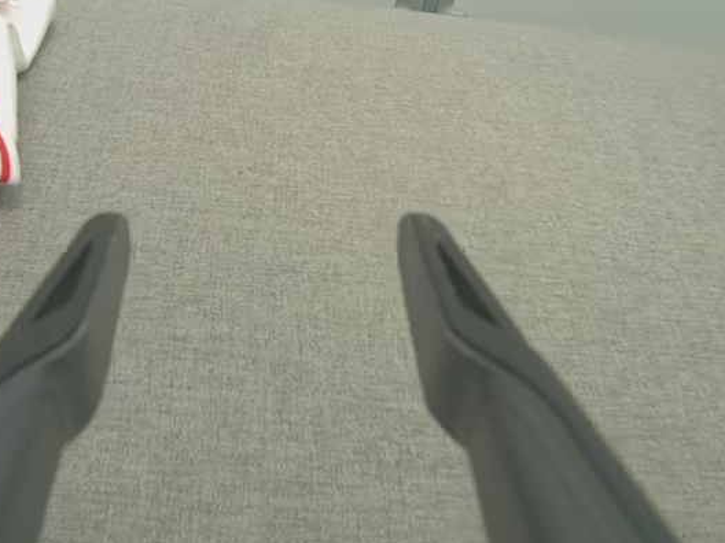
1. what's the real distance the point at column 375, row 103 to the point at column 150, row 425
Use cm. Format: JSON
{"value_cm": 19.9}
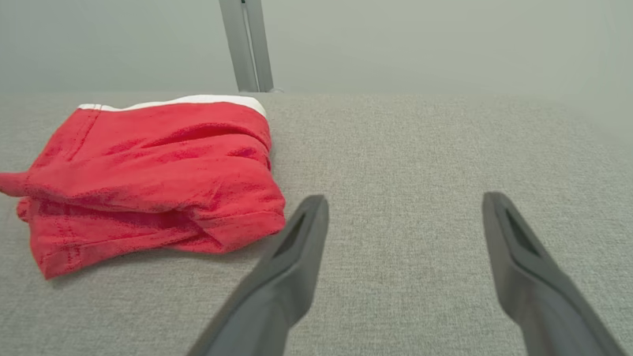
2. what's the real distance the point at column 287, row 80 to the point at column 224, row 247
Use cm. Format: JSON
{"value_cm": 64.3}
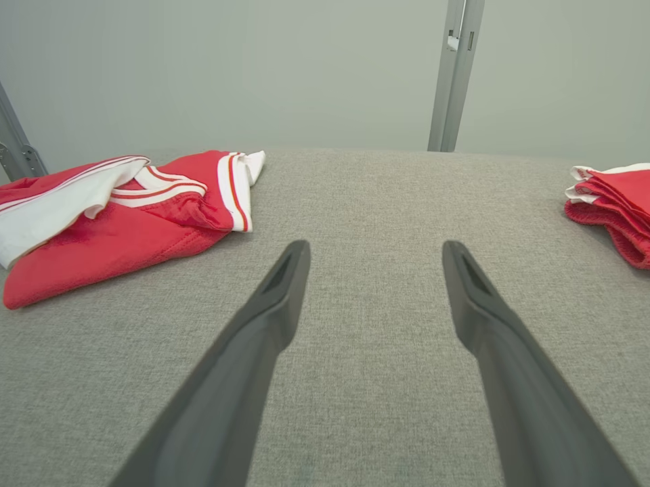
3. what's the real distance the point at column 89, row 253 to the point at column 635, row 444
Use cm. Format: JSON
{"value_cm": 36.9}
